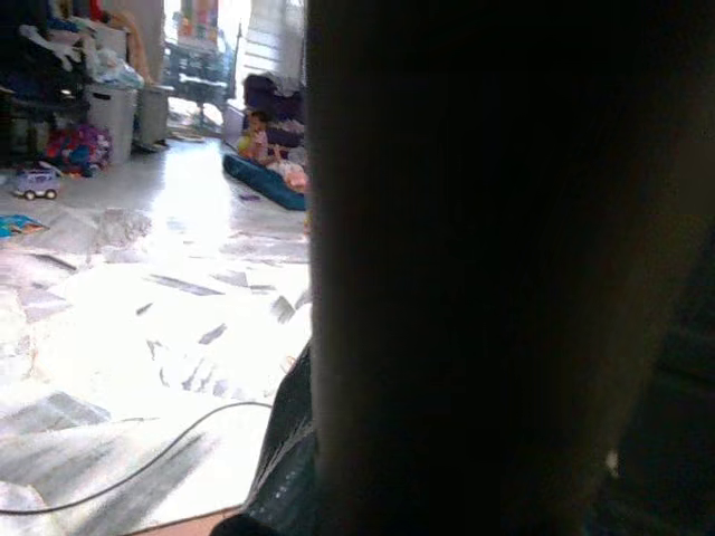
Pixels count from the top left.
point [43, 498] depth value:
36 inches
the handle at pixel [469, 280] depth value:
2 inches
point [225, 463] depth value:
42 inches
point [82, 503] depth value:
36 inches
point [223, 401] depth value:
50 inches
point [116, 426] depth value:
44 inches
